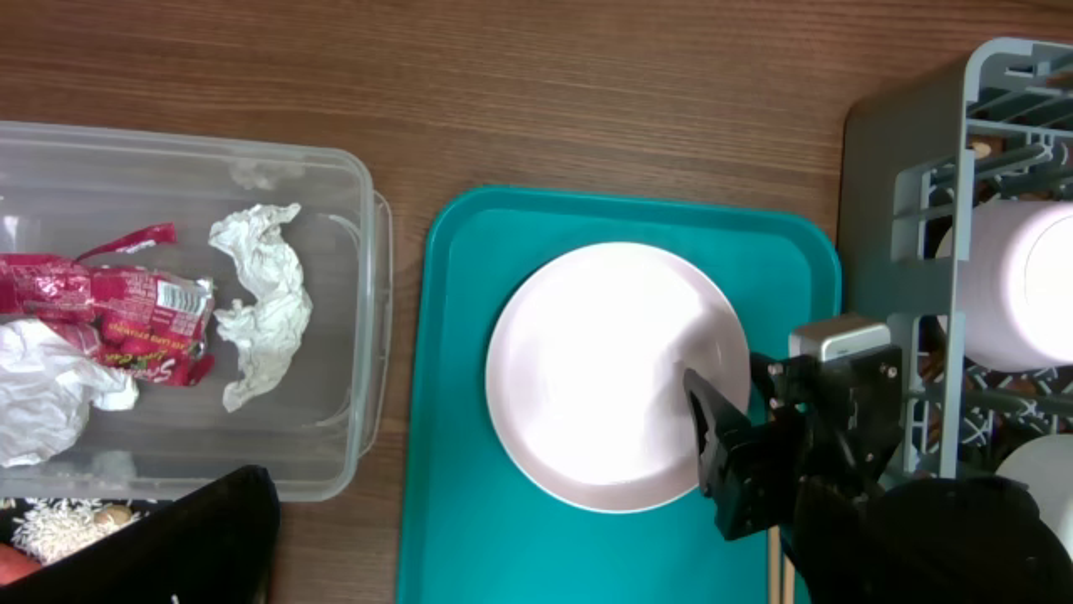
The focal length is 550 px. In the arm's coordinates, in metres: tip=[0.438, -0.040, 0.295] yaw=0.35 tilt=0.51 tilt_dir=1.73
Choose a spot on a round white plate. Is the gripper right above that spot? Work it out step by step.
Round white plate: pixel (621, 317)
Where the gripper would land: (492, 371)
Gap right in the image ≈ 0.092 m
Gap up in the image ≈ 0.037 m
Image right, in the arm's axes = (cos(yaw), sin(yaw)) = (cos(0.35), sin(0.35)) = (0.939, 0.343)
Image up, in the arm's axes = (-sin(yaw), cos(yaw)) = (-0.343, 0.939)
Move = gap right * image right + gap up * image up = 0.092 * (0.939, 0.343) + 0.037 * (-0.343, 0.939) = (0.074, 0.066) m
Target = tip + move = (0.438, -0.040) + (0.074, 0.066) = (0.512, 0.026) m
Distance to move = sqrt(0.074^2 + 0.066^2) = 0.099 m
Lined up (within 0.02 m)? 0.099 >= 0.02, so no
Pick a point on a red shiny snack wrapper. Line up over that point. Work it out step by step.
Red shiny snack wrapper: pixel (128, 312)
Where the gripper would land: (492, 371)
Gap right in the image ≈ -0.237 m
Gap up in the image ≈ 0.037 m
Image right, in the arm's axes = (cos(yaw), sin(yaw)) = (cos(0.35), sin(0.35)) = (0.939, 0.343)
Image up, in the arm's axes = (-sin(yaw), cos(yaw)) = (-0.343, 0.939)
Move = gap right * image right + gap up * image up = -0.237 * (0.939, 0.343) + 0.037 * (-0.343, 0.939) = (-0.235, -0.047) m
Target = tip + move = (0.438, -0.040) + (-0.235, -0.047) = (0.203, -0.087) m
Distance to move = sqrt((-0.235)^2 + (-0.047)^2) = 0.240 m
Already lined up (within 0.02 m)? 0.240 >= 0.02, so no
